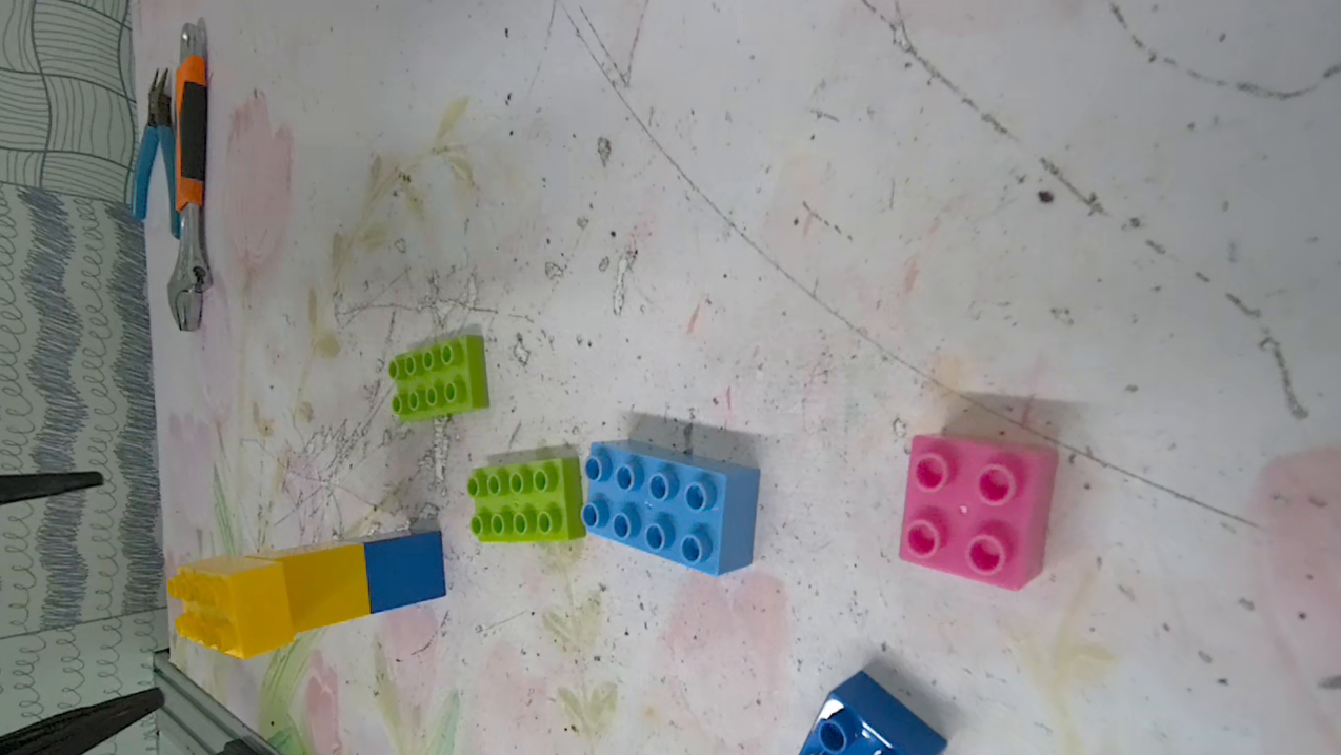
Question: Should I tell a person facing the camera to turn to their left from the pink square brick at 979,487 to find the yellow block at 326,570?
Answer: no

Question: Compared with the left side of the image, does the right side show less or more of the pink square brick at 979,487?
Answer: more

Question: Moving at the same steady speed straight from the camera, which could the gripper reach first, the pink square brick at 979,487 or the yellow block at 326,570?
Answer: the pink square brick

